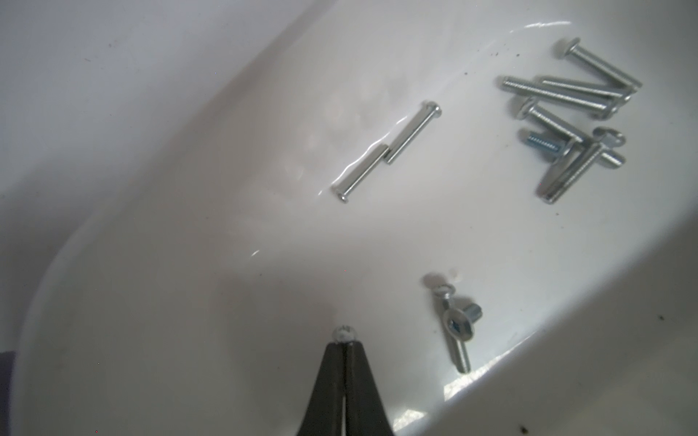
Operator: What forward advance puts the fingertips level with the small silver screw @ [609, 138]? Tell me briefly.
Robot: 0.043 m ahead.
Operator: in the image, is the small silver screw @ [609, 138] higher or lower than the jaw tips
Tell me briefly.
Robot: In the image, the small silver screw @ [609, 138] appears higher than the jaw tips.
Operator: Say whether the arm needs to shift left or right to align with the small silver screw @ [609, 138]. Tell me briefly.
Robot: Right, as far as I can tell.
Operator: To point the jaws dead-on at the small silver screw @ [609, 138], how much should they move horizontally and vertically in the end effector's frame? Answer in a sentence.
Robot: Move 0.112 m right and 0.068 m up.
